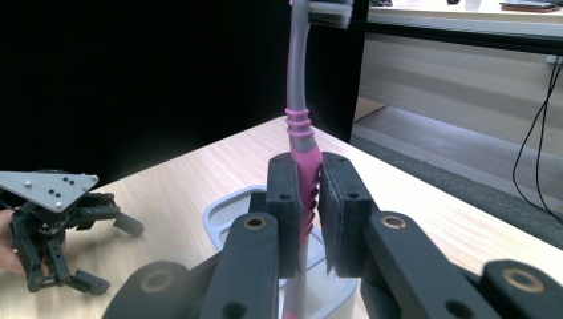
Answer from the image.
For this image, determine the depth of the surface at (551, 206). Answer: about 119.2 cm
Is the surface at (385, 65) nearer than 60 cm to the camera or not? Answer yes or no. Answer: no
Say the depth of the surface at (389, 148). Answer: about 173.9 cm
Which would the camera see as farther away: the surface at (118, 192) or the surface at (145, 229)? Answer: the surface at (118, 192)
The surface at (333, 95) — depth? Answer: about 128.3 cm
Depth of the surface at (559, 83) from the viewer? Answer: about 98.9 cm
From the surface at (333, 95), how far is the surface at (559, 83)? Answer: about 78.1 cm
